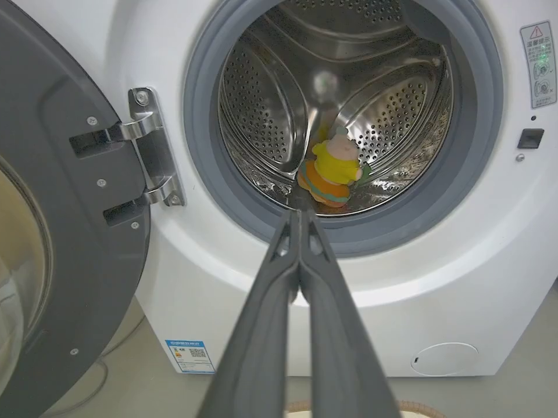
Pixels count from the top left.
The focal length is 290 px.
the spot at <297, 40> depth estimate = 0.574 meters
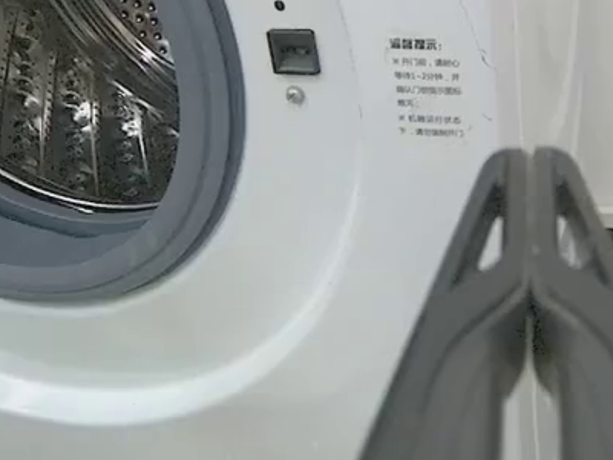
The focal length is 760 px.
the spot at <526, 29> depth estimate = 0.350 meters
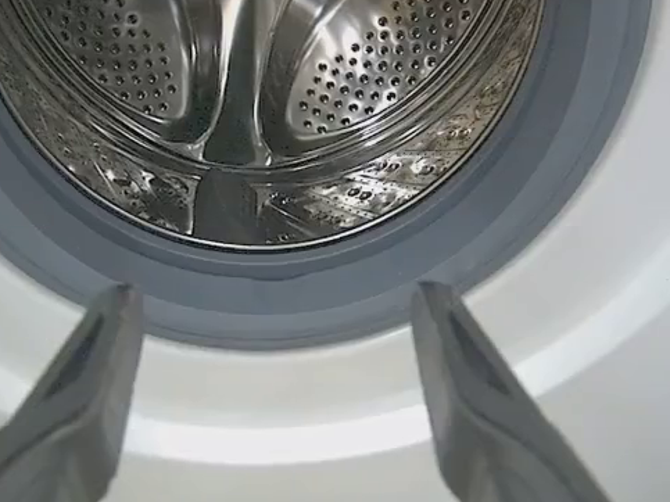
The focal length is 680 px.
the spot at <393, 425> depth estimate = 0.433 meters
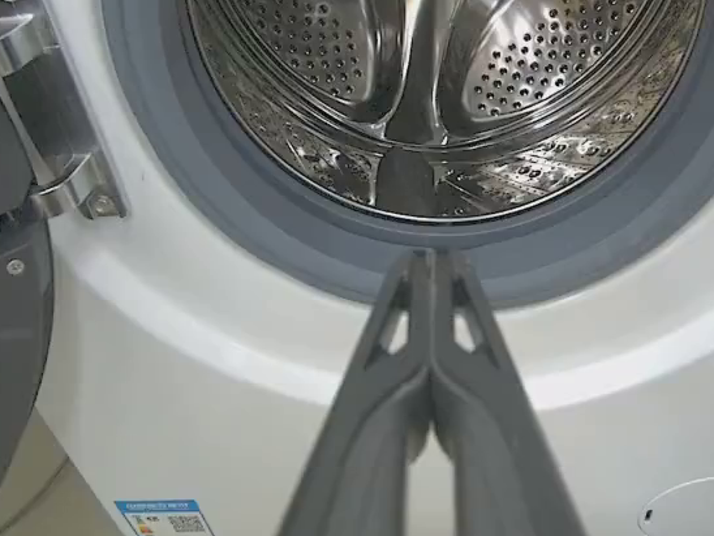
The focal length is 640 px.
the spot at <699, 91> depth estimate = 0.329 meters
